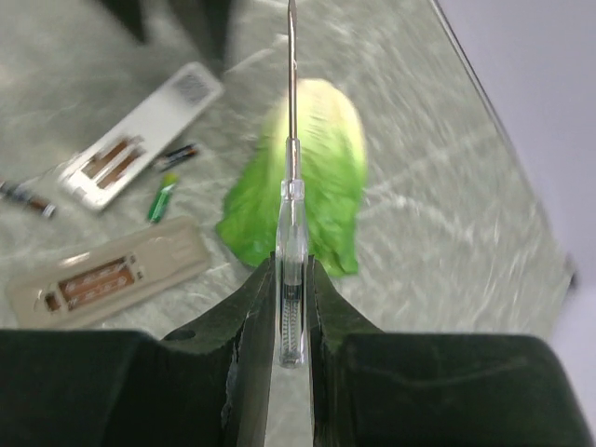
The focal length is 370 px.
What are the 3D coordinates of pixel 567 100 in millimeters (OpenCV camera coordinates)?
(393, -181, 541)

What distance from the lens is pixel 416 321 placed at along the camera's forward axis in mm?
444

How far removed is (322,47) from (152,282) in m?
0.32

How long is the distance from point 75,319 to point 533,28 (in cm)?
65.0

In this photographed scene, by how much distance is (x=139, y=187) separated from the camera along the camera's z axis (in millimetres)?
298

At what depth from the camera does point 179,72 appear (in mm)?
309

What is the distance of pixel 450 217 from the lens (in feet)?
1.66

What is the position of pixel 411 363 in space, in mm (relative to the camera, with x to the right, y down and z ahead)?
(10, 13, 33)

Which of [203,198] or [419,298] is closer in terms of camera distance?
[203,198]

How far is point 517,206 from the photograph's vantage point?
60.4 centimetres

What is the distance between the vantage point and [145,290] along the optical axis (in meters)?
0.27

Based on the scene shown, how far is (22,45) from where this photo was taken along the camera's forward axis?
0.27 m

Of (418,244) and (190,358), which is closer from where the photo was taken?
(190,358)

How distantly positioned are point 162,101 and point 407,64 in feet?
1.15

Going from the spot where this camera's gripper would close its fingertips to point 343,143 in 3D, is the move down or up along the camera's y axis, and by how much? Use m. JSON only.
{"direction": "up", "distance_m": 0.081}

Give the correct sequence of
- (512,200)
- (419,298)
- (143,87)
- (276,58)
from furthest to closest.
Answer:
(512,200) → (419,298) → (276,58) → (143,87)

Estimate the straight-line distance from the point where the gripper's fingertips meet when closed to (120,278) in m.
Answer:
0.17

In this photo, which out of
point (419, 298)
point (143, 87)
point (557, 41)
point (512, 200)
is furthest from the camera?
point (512, 200)

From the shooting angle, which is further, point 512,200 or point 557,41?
point 512,200

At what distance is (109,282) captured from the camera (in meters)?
0.26

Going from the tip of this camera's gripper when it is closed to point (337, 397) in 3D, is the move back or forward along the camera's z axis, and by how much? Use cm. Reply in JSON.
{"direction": "back", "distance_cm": 10.3}

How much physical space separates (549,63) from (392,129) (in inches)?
10.90

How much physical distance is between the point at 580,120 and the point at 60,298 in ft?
2.24

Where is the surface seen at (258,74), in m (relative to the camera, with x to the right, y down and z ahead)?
(-0.047, -0.151, 0.374)

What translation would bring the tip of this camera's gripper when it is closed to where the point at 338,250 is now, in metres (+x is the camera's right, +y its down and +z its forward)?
(0.031, 0.004, 0.131)

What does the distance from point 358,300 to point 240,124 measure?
0.22 metres

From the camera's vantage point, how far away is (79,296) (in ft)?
0.81
